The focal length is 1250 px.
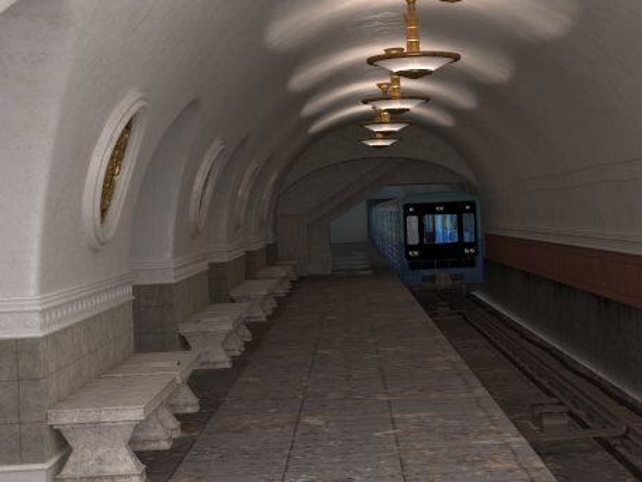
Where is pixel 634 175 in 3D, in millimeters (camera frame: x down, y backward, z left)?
(-798, -15022, -3830)

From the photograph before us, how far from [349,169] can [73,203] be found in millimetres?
24734

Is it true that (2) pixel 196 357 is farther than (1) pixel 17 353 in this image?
Yes

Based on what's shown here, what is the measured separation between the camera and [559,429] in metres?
14.9

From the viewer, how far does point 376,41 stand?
17016mm

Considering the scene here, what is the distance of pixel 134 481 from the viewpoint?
8066 millimetres

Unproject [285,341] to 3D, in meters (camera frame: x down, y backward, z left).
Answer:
(1.33, -16.64, 0.47)

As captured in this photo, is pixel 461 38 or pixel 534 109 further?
pixel 534 109

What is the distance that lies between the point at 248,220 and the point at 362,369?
1296 centimetres

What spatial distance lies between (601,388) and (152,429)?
9.70m

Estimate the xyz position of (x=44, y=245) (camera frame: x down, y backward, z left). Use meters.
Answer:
(0.03, -8.06, 1.74)

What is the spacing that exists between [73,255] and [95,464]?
1.59 meters

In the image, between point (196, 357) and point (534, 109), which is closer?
point (196, 357)

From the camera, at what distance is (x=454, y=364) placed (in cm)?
1331

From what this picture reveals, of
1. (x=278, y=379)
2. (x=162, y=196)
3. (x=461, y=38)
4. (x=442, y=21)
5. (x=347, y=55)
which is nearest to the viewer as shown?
(x=278, y=379)

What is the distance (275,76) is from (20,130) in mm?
8483

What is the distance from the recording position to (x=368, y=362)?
13839mm

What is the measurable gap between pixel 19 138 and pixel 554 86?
9.94 meters

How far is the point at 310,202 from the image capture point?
33.4 meters

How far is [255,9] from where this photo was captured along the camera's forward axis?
11162mm

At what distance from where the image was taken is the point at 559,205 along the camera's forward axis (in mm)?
20917

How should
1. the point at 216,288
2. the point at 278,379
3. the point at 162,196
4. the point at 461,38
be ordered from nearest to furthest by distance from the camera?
1. the point at 278,379
2. the point at 162,196
3. the point at 461,38
4. the point at 216,288

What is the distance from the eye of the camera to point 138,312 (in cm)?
1399
